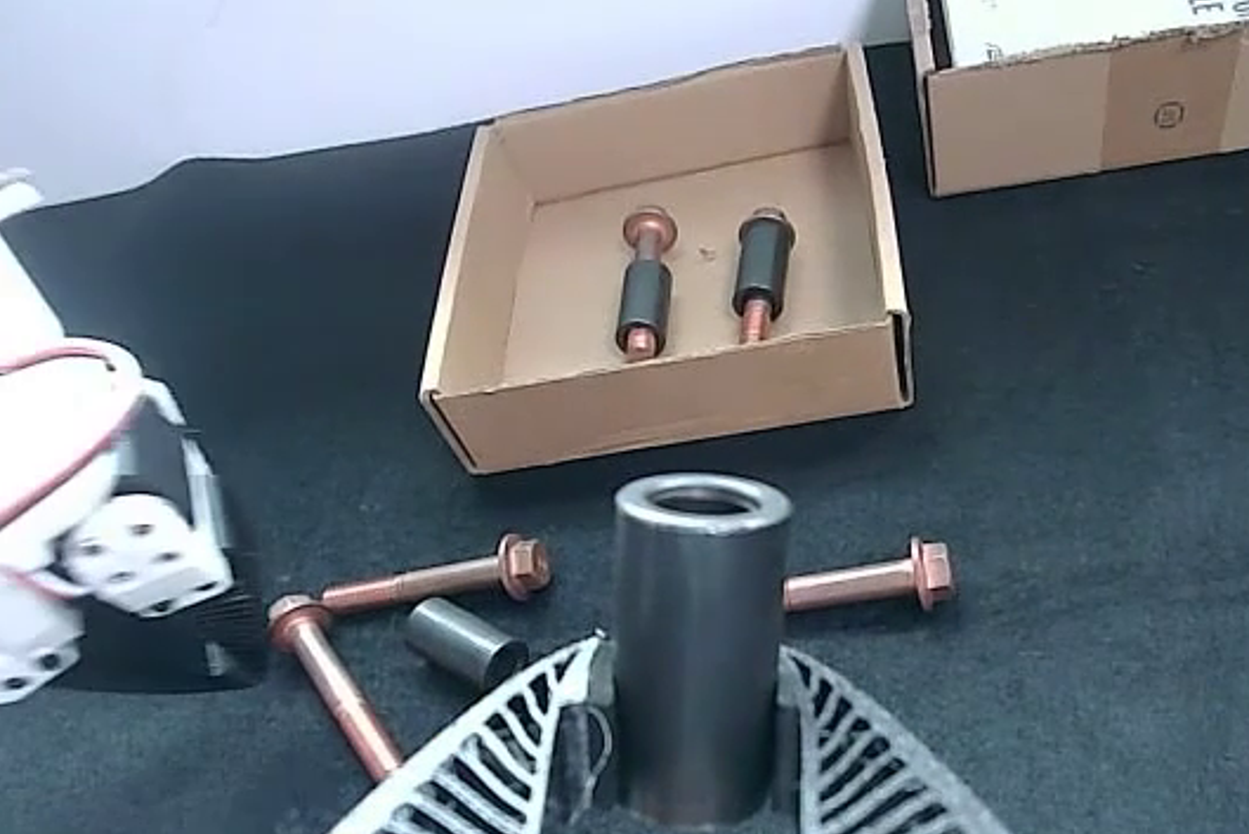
[request] Please, the length of the dark metal sleeve? Measure in centimetres. Leave out the unit.
[reply] 4.2
[request] Judging by the image, how wide do you think the dark metal sleeve is? Measure in centimetres. Leave out the unit.
[reply] 1.9
[request] Would you say the open cardboard box or the dark metal sleeve is farther from the camera?
[reply] open cardboard box
